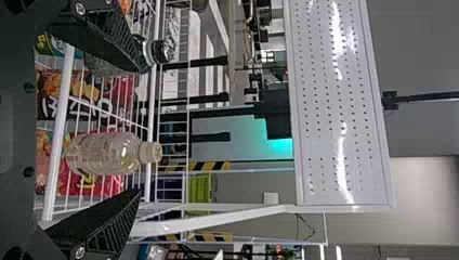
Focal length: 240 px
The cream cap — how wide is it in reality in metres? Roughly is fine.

0.03 metres

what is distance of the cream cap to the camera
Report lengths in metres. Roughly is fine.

0.33 metres

